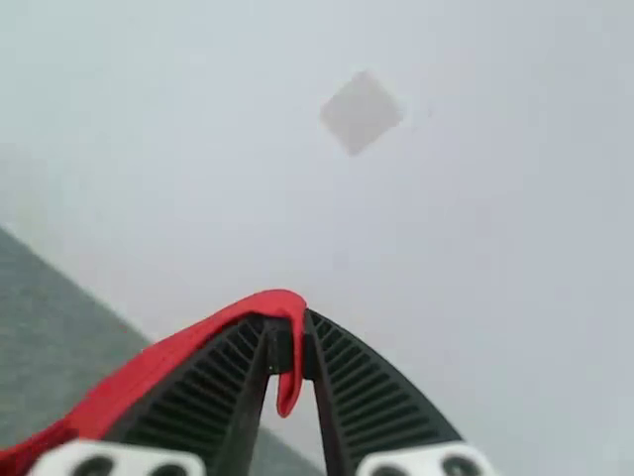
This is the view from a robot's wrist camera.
closest between point (216,298) and point (517,106): Point (517,106)
point (396,71) range from camera: 41.3cm
the small square plate at (362,111) camera depth: 43.0cm
